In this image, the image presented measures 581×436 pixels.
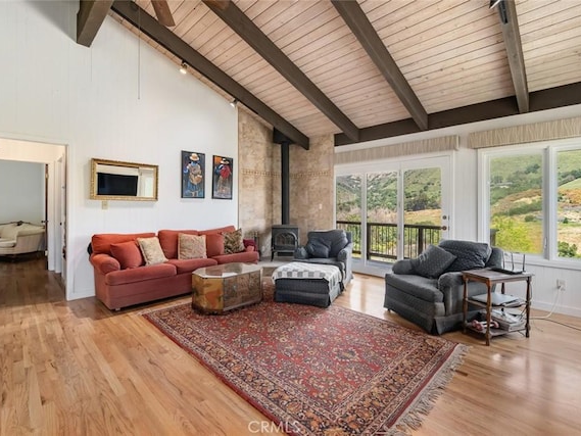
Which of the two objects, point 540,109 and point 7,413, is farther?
point 540,109

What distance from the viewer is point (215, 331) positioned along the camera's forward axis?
2872mm

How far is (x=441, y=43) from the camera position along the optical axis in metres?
3.28

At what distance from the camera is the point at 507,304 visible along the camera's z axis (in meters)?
2.67

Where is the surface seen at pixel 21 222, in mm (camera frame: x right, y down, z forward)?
(-6673, 98, 7283)

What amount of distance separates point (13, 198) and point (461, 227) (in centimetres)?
991

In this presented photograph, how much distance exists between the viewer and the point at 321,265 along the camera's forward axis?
392 centimetres

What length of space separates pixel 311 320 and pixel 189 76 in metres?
4.49

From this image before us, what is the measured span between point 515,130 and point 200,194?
4.72 m

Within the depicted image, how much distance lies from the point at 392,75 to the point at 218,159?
3257 millimetres

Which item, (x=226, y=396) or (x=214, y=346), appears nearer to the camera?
(x=226, y=396)

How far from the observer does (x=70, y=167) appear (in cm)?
393

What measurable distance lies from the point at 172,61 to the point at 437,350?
5437 mm

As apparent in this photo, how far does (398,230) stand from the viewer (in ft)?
16.4

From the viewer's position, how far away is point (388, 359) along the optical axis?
92.7 inches

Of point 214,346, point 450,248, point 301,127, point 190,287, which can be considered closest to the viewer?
point 214,346

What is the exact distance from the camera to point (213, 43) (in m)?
4.26

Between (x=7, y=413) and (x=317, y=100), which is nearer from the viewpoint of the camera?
(x=7, y=413)

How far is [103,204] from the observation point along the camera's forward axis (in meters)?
4.20

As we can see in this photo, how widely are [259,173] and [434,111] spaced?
134 inches

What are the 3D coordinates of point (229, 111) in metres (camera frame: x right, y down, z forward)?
(-1.17, -2.04, 5.62)

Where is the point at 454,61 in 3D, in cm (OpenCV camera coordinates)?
(194, -184, 346)

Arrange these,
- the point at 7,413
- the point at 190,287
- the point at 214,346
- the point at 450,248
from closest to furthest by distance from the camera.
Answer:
the point at 7,413
the point at 214,346
the point at 450,248
the point at 190,287
